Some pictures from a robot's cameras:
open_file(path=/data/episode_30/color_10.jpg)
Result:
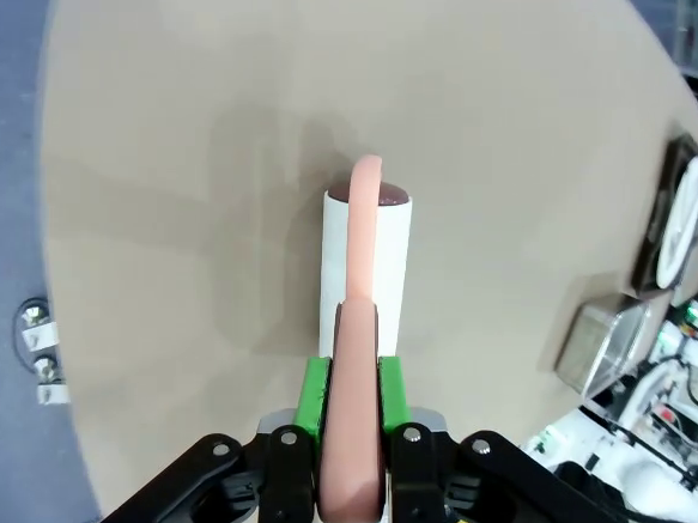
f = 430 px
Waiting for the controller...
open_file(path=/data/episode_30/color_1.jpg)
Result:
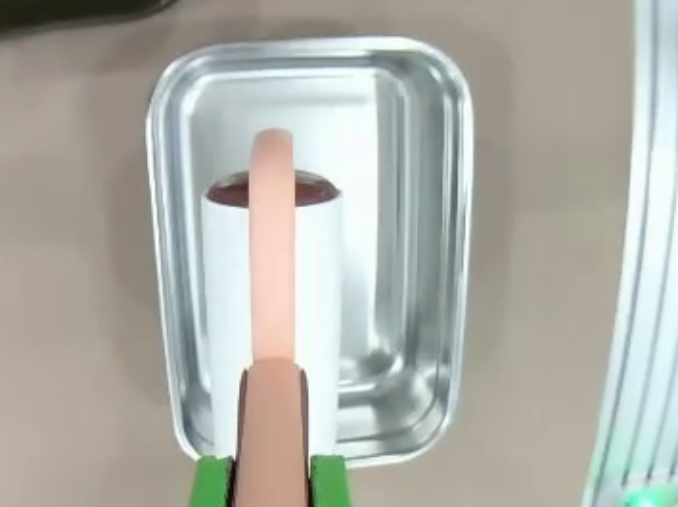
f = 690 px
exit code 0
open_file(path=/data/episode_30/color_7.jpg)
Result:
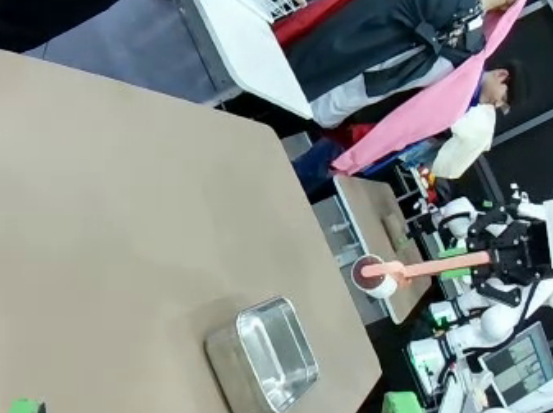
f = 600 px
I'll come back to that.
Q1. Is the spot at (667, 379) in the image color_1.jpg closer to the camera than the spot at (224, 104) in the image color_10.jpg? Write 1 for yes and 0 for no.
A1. 0

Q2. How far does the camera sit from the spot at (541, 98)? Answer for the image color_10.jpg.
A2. 30.6 cm

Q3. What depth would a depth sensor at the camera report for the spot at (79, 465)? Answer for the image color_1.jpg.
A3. 34.1 cm

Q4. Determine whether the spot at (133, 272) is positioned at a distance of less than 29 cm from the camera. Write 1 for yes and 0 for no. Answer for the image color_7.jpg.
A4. 0

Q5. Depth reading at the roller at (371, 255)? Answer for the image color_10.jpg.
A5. 18.9 cm

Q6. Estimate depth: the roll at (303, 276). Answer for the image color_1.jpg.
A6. 20.0 cm

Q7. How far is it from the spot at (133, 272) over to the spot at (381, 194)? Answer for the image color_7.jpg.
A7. 226.1 cm

